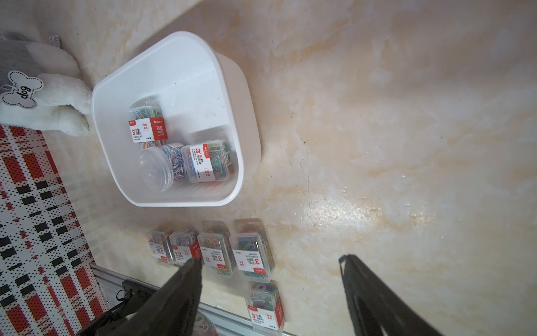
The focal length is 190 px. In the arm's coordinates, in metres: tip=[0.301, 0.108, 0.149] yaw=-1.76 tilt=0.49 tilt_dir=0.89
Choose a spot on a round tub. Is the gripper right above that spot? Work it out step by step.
Round tub: pixel (158, 168)
Where the gripper would land: (323, 185)
Error right in the image ≈ -0.208 m
Error up in the image ≈ 0.007 m
Image right, in the arm's axes = (cos(yaw), sin(yaw)) = (cos(-1.76), sin(-1.76)) = (-0.188, -0.982)
Image up, in the arm's axes = (-sin(yaw), cos(yaw)) = (0.982, -0.188)
Move = error right * image right + error up * image up = -0.208 * (-0.188, -0.982) + 0.007 * (0.982, -0.188) = (0.046, 0.203) m
Target = tip + move = (0.301, 0.108) + (0.046, 0.203) = (0.347, 0.311) m
Length of the move = sqrt(0.046^2 + 0.203^2) = 0.208 m
Lined up (within 0.02 m)? 0.208 >= 0.02, so no
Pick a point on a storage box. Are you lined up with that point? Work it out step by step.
Storage box: pixel (186, 73)
Where the gripper would land: (323, 185)
Error right in the image ≈ -0.186 m
Error up in the image ≈ 0.124 m
Image right, in the arm's axes = (cos(yaw), sin(yaw)) = (cos(-1.76), sin(-1.76)) = (-0.188, -0.982)
Image up, in the arm's axes = (-sin(yaw), cos(yaw)) = (0.982, -0.188)
Move = error right * image right + error up * image up = -0.186 * (-0.188, -0.982) + 0.124 * (0.982, -0.188) = (0.157, 0.159) m
Target = tip + move = (0.301, 0.108) + (0.157, 0.159) = (0.458, 0.267) m
Length of the move = sqrt(0.157^2 + 0.159^2) = 0.223 m
Lined up (within 0.02 m)? 0.223 >= 0.02, so no
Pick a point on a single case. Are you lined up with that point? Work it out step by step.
Single case: pixel (266, 305)
Where the gripper would land: (323, 185)
Error right in the image ≈ -0.068 m
Error up in the image ≈ -0.183 m
Image right, in the arm's axes = (cos(yaw), sin(yaw)) = (cos(-1.76), sin(-1.76)) = (-0.188, -0.982)
Image up, in the arm's axes = (-sin(yaw), cos(yaw)) = (0.982, -0.188)
Move = error right * image right + error up * image up = -0.068 * (-0.188, -0.982) + (-0.183) * (0.982, -0.188) = (-0.167, 0.101) m
Target = tip + move = (0.301, 0.108) + (-0.167, 0.101) = (0.134, 0.209) m
Length of the move = sqrt((-0.167)^2 + 0.101^2) = 0.195 m
Lined up (within 0.02 m)? 0.195 >= 0.02, so no
